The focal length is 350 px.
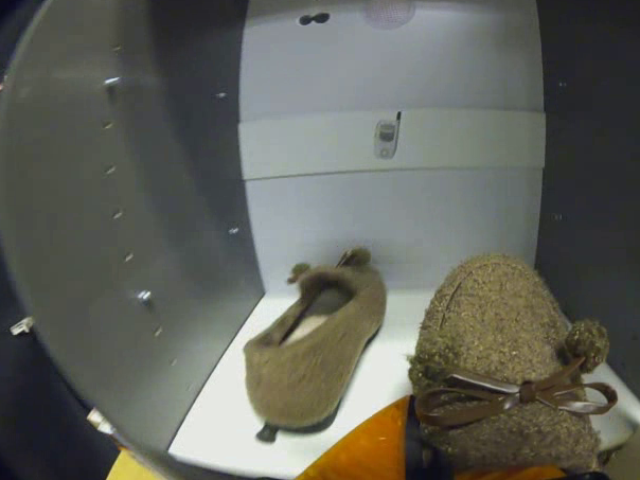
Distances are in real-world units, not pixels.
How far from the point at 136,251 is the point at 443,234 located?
1.028 ft

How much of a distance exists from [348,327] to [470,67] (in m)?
0.325

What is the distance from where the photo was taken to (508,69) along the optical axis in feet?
0.971

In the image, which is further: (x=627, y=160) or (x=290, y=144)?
(x=290, y=144)

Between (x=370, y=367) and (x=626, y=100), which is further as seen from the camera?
(x=370, y=367)

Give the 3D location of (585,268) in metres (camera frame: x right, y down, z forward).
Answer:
(0.234, 0.029, 0.243)

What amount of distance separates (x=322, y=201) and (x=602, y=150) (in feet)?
0.952

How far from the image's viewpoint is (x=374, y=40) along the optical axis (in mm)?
320

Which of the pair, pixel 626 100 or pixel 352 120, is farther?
pixel 352 120

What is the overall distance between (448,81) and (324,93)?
13.4cm

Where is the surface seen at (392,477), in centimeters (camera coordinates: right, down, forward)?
(1.4, 7.7, 7.5)

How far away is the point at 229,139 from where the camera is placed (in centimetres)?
36.5

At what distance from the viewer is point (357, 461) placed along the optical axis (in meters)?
0.088

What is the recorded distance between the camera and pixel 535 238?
0.353 metres

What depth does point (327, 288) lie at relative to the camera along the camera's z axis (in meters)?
0.349

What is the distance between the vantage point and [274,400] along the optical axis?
0.205 m

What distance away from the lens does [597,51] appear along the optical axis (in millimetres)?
176

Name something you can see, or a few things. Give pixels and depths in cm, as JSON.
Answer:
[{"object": "white cross rail", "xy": [465, 141], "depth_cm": 33.5}, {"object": "furry brown shoe", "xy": [312, 350], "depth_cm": 22.9}, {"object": "open shoe cabinet", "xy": [390, 144], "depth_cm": 35.5}]
